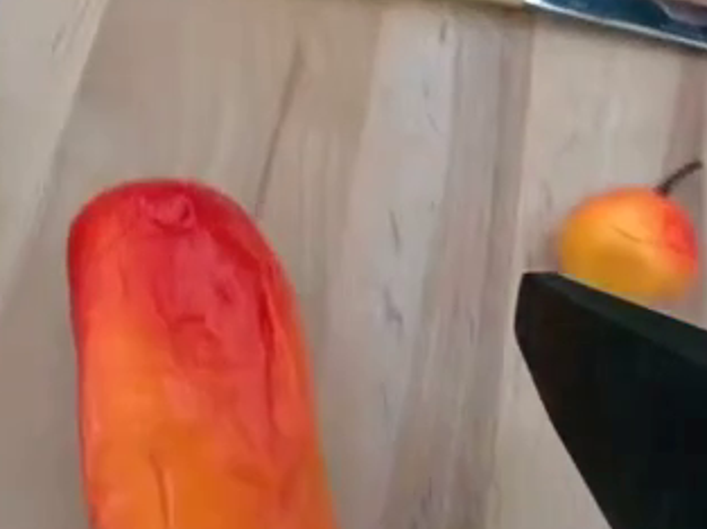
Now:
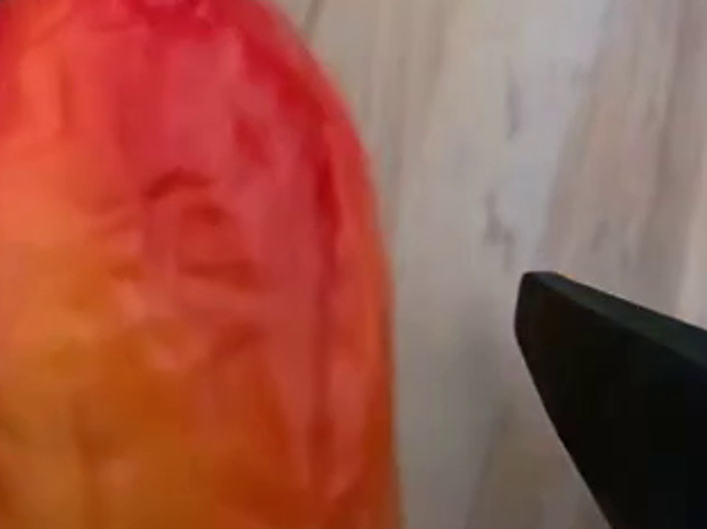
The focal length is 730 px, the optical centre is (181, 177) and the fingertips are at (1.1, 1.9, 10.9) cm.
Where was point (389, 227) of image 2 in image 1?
[322, 319]
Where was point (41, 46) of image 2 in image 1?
[106, 253]
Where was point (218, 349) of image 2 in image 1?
[216, 404]
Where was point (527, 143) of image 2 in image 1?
[406, 256]
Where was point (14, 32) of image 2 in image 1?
[89, 246]
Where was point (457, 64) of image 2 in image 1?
[357, 209]
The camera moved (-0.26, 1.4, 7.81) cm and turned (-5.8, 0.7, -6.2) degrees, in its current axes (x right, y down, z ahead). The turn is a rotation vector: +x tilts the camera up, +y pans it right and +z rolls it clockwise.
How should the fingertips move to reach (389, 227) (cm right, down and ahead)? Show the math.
Match in image 1: (322, 319)
Lens distortion: small
Corrected for the turn = (322, 319) rotated by (5.8, -0.7, 6.2) degrees = (299, 257)
Parallax in x = 299 - 389 = -90 px
Pixels from centre = 299 - 181 = 118 px
Depth = (focal length × move right - pixels from centre × move ahead) / parallax = (730 × (-0.26) - 118 × 7.81) / (-90) = (-189.8 - 921.58) / (-90) = -1111.38 / (-90) = 12.3 cm
Right of the camera = (x - centre x) × depth / focal length = (389 - 181) × 12.3 / 730 = 3.5 cm
Down from the camera = (y - centre y) × depth / focal length = (227 - 177) × 12.3 / 730 = 0.8 cm
From the fingertips = (right, down, depth) - fingertips = (3.5, 0.8, 12.3) - (1.1, 1.9, 10.9) = (2.4, -1.1, 1.4) cm
If I closed now, would that point be between the fingertips? no
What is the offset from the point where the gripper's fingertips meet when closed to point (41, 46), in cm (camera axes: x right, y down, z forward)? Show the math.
Match in image 1: (106, 253)
Lens distortion: small
Corrected for the turn = (106, 253) rotated by (5.8, -0.7, 6.2) degrees = (94, 170)
Parallax in y = 170 - 46 = 124 px
Pixels from centre = 170 - 177 = -7 px
Depth = (focal length × move down - pixels from centre × move ahead) / parallax = (730 × 1.4 - (-7) × 7.81) / 124 = (1022 - (-54.67)) / 124 = 1076.67 / 124 = 8.7 cm
Right of the camera = (x - centre x) × depth / focal length = (41 - 181) × 8.7 / 730 = -1.7 cm
Down from the camera = (y - centre y) × depth / focal length = (46 - 177) × 8.7 / 730 = -1.6 cm
From the fingertips = (right, down, depth) - fingertips = (-1.7, -1.6, 8.7) - (1.1, 1.9, 10.9) = (-2.8, -3.5, -2.2) cm
If I closed now, would that point be between the fingertips? no
